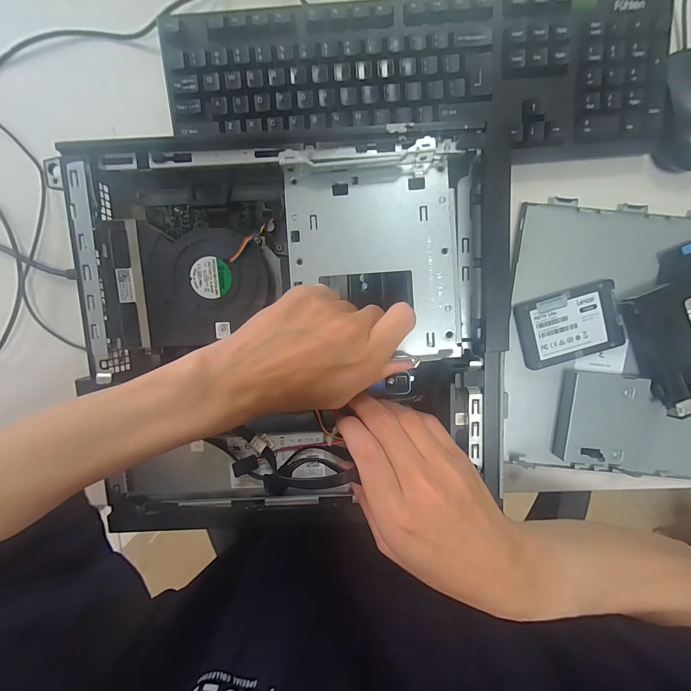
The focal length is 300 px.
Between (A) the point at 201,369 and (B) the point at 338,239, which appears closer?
(A) the point at 201,369

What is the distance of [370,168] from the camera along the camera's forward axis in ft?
0.72

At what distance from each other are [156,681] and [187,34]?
1.651ft

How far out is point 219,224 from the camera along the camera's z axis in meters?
0.29

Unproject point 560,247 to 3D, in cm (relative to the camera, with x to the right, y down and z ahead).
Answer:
(21.3, -9.7, 29.4)

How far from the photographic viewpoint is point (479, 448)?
0.744ft

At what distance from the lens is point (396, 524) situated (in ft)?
0.58

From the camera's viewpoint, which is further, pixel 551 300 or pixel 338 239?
pixel 551 300

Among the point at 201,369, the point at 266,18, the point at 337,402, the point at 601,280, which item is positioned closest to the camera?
the point at 201,369

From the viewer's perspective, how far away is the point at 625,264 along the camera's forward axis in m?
0.30

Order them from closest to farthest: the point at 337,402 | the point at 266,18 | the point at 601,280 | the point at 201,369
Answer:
the point at 201,369 < the point at 337,402 < the point at 266,18 < the point at 601,280

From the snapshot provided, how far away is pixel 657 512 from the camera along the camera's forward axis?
110.5 centimetres

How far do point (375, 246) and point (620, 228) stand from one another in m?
0.26

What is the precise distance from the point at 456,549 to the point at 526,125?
34.4 cm

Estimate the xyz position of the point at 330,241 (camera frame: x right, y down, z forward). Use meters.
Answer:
(-0.011, -0.078, 0.223)

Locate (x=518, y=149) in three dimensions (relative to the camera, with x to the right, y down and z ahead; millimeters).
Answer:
(157, -178, 270)

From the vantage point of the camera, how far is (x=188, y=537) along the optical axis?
1.420 feet

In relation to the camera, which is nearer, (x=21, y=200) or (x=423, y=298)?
(x=423, y=298)

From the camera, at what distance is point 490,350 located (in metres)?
0.22

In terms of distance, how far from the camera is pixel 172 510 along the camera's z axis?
0.23 m

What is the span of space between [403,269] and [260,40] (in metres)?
0.24

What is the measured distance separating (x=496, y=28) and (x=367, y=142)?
0.578ft

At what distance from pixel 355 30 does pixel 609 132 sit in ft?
0.79
